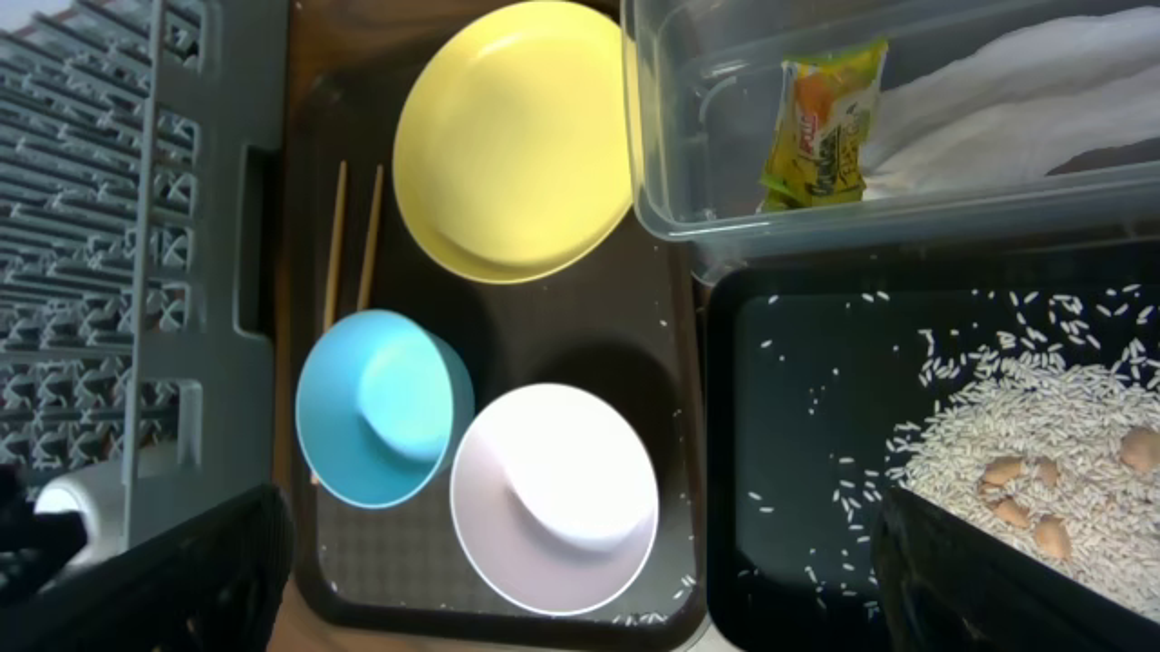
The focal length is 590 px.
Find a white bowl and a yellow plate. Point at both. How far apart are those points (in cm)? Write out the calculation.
White bowl: pixel (553, 479), depth ≈ 35.5 cm
Yellow plate: pixel (513, 192), depth ≈ 38.6 cm
Difference in the image plane ≈ 18.2 cm
Depth difference = 38.6 − 35.5 = 3.1 cm
Straight-line distance = √(difference in the image plane² + depth difference²) = √(18.2² + 3.1²) = 18.5 cm
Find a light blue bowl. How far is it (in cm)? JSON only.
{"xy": [385, 404], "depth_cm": 40.7}
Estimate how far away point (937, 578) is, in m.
0.078
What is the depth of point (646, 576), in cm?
33.2
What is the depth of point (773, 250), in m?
0.304
